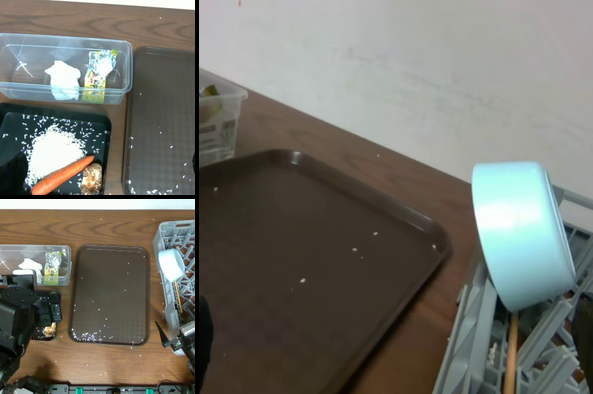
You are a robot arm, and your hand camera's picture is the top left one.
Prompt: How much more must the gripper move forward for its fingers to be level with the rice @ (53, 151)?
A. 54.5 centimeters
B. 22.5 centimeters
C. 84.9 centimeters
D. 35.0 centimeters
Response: B

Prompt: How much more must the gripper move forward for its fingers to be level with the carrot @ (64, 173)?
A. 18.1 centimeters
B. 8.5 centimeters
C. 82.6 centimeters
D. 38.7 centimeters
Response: A

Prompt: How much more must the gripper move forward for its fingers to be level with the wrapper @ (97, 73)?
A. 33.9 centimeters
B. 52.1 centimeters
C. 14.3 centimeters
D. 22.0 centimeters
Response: A

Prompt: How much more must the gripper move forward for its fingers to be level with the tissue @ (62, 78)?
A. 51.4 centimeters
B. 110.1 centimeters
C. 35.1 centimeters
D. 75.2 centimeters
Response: C

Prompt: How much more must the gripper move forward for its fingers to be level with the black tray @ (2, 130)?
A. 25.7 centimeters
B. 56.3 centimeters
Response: A

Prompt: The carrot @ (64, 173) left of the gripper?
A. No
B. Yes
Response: B

